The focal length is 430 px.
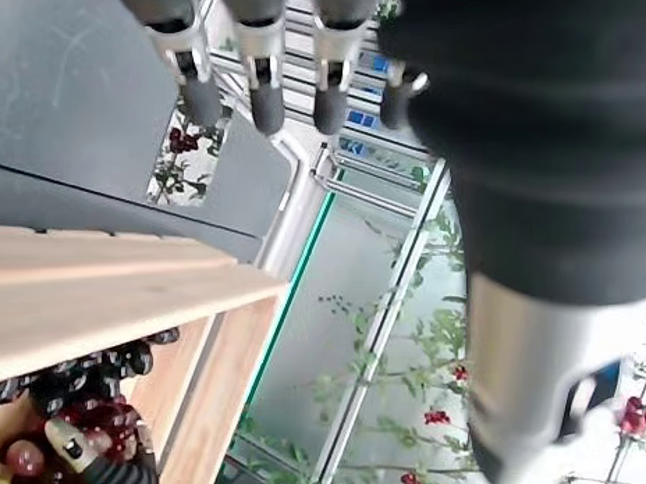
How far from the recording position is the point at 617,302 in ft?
0.206

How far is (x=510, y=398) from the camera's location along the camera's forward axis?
8.0cm

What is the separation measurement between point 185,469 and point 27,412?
19.5 centimetres

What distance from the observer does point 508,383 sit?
7.8 centimetres

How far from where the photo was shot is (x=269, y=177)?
0.757 metres

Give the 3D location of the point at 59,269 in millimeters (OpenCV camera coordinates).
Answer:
(-152, 16, 250)

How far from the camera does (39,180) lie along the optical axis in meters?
0.304

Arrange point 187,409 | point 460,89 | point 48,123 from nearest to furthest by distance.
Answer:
point 460,89 < point 48,123 < point 187,409

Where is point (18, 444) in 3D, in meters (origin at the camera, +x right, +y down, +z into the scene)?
(-0.234, 0.156, 0.330)

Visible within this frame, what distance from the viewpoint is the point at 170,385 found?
490 mm

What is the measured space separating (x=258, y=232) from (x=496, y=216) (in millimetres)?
768

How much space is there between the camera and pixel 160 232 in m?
0.487

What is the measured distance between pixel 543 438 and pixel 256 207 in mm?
694

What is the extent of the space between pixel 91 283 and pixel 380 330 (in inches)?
28.68

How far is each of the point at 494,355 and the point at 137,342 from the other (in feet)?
1.114

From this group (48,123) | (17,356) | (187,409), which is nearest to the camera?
(17,356)

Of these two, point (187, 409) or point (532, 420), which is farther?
point (187, 409)

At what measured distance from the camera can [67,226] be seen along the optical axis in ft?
1.144

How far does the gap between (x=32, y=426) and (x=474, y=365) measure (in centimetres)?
39.6

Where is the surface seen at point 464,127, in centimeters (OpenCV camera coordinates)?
(2.0, -1.6, 6.2)

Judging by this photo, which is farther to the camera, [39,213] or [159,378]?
[159,378]

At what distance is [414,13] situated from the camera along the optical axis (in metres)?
0.062
